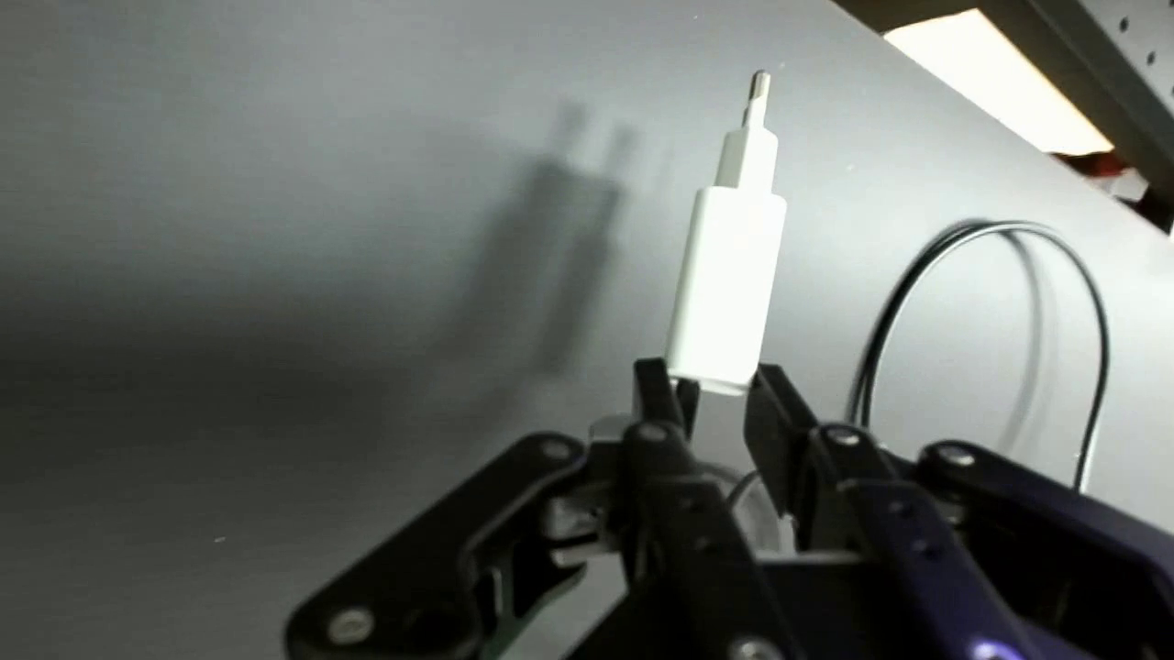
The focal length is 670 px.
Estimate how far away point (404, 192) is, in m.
0.199
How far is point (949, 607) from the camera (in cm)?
7.6
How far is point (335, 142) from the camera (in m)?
0.189
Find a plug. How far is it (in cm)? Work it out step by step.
Pixel: (729, 284)
Endpoints: (690, 223), (781, 240)
Size in the image = sqrt((781 - 690)^2 + (240 - 223)^2) = 93 px
Actual size: about 2.4 cm
Depth = focal length * actual size / size in the image = 670 * 2.4 / 93 = 17.3 cm
